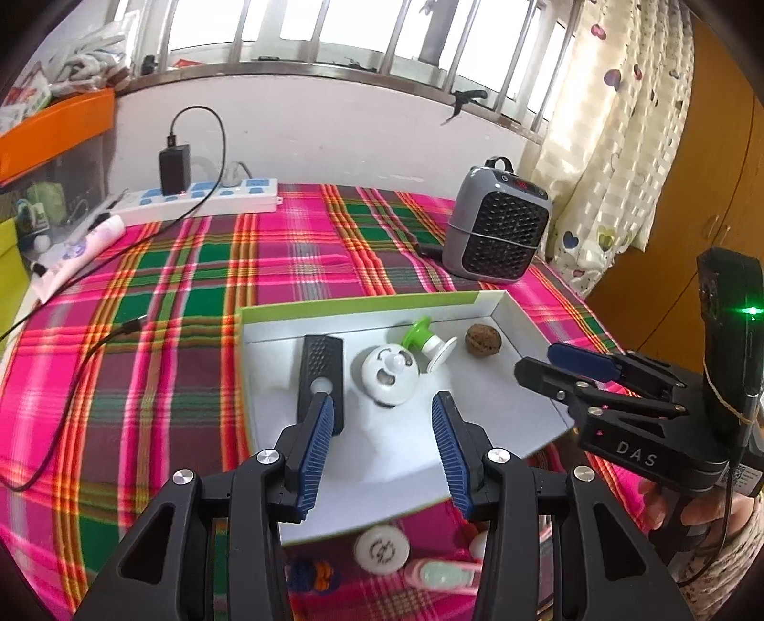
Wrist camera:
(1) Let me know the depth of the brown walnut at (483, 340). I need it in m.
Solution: ~0.234 metres.
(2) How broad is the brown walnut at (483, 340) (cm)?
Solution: ~3.1 centimetres.
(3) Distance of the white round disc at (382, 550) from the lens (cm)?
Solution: ~11.3 centimetres.
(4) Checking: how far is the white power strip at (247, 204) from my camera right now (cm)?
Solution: ~33.2 centimetres.
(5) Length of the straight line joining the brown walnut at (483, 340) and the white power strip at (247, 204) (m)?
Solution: ~0.325 metres.
